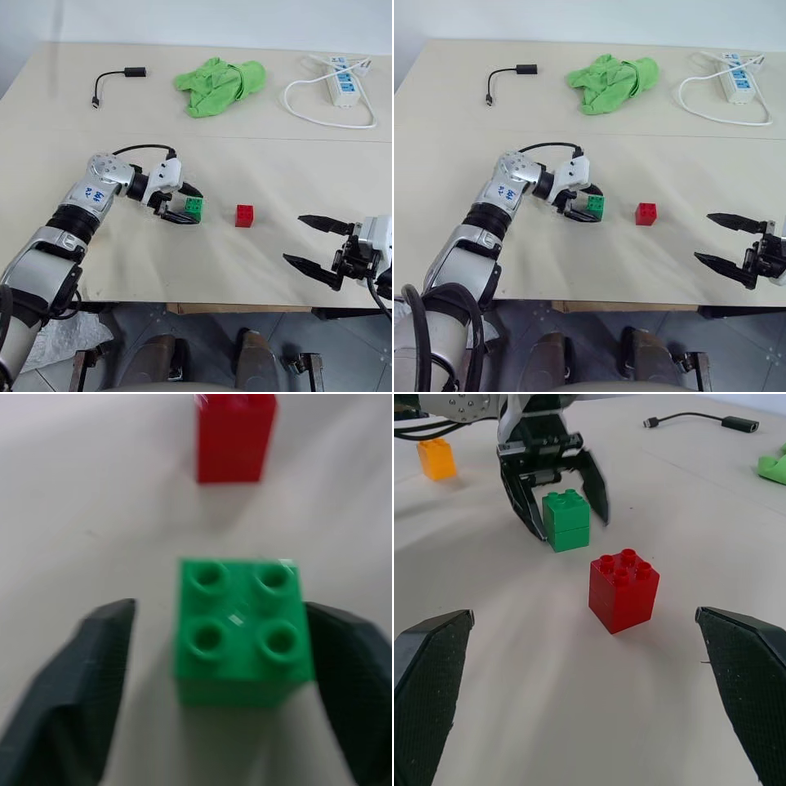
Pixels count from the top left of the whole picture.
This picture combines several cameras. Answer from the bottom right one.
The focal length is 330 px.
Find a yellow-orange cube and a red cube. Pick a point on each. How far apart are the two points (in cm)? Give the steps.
Yellow-orange cube: pixel (437, 460), depth ≈ 38.4 cm
Red cube: pixel (623, 591), depth ≈ 19.0 cm
Gap in the image plane ≈ 24.2 cm
Depth gap = 38.4 − 19.0 = 19.4 cm
Straight-line distance = √(gap in the image plane² + depth gap²) = √(24.2² + 19.4²) = 31.0 cm
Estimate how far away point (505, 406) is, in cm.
28.6
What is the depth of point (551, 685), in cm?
18.0
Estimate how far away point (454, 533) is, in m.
0.306
